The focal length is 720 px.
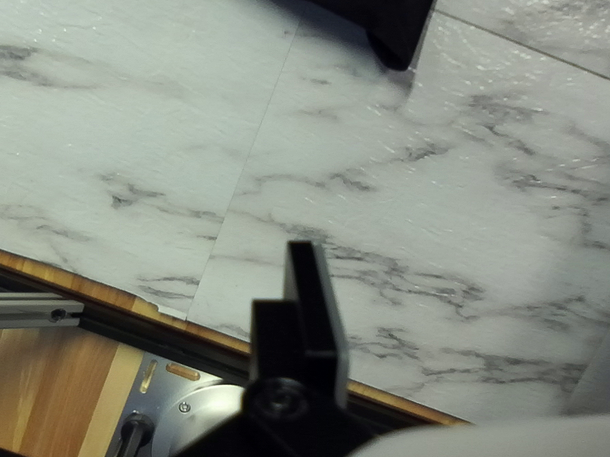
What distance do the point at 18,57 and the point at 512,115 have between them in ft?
1.161

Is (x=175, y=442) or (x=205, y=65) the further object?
(x=175, y=442)

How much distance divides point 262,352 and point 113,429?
1.670 ft

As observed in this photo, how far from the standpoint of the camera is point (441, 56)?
1.725ft

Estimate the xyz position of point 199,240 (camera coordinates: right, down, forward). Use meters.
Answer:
(-0.081, 0.009, 0.545)

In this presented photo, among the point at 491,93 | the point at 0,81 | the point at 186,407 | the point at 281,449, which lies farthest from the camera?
the point at 186,407

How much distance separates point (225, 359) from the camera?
0.565 metres

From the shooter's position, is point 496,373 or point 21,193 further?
point 496,373

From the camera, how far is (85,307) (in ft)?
1.768

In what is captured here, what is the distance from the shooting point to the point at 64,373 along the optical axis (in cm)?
57.1

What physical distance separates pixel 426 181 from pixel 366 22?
0.414ft

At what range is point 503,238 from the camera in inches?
22.18

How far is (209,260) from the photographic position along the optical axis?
549 millimetres

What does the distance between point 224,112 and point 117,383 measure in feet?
0.782

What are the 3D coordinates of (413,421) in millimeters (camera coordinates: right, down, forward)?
(86, 156, 592)

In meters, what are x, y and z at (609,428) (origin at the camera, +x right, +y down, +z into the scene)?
(0.033, 0.022, 0.083)

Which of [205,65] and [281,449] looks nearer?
[281,449]

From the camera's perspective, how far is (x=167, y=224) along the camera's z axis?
539 mm

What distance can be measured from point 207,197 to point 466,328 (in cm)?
22.6

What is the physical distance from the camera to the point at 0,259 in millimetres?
536

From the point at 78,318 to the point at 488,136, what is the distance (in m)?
0.333

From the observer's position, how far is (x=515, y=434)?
0.081 m

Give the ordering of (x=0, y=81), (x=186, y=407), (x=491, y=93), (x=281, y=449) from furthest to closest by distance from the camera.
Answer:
(x=186, y=407), (x=491, y=93), (x=0, y=81), (x=281, y=449)
